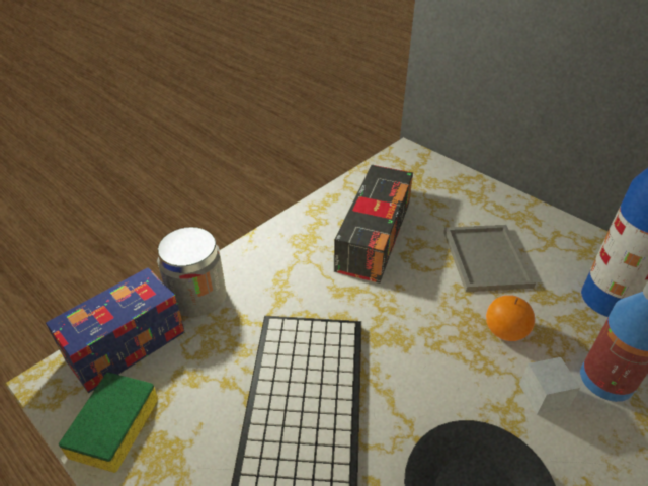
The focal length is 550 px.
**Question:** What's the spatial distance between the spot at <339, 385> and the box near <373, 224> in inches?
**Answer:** 9.6 inches

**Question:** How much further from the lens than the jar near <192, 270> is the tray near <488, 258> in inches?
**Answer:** 5.6 inches

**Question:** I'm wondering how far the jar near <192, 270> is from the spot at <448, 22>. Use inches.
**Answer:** 23.0 inches

